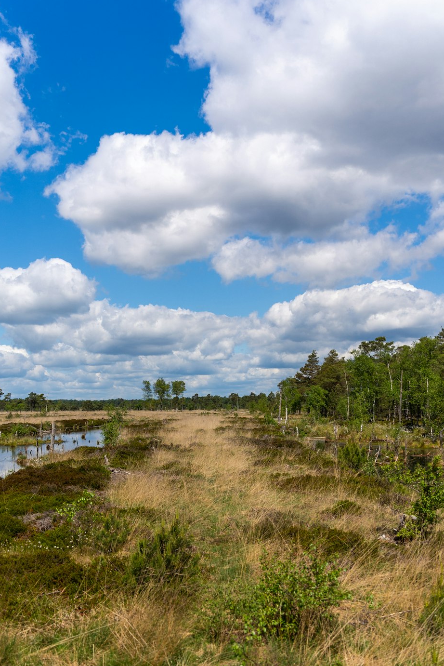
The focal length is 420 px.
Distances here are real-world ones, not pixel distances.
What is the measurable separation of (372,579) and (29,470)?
12.7m

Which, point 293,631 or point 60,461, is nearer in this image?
point 293,631

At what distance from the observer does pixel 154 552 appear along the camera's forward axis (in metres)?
5.89

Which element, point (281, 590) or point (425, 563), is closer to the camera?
point (281, 590)

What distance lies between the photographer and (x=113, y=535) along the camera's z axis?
722 centimetres

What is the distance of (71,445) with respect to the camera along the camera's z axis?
30.4 meters

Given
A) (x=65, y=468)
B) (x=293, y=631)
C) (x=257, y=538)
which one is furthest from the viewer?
(x=65, y=468)

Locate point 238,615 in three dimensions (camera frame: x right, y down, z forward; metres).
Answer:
(0.17, 2.97, 4.43)

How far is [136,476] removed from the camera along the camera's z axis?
511 inches

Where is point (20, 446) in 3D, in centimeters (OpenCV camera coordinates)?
(-1487, 843, 3105)

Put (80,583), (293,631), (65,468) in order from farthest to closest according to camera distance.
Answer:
1. (65,468)
2. (80,583)
3. (293,631)

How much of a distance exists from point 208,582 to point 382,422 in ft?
170

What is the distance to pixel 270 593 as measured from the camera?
14.6ft

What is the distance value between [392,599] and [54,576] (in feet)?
14.4

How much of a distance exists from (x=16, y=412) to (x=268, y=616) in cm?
8051

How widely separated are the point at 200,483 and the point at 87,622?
811 cm

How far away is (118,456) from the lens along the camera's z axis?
17.6 meters

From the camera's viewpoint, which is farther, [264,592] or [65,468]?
[65,468]

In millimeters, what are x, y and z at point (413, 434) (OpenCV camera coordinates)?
(15470, 8292, 33980)

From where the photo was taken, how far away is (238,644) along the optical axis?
12.0 feet

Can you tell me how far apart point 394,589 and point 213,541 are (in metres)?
3.42

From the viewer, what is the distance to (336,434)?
3314cm

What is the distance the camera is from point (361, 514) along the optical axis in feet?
30.5
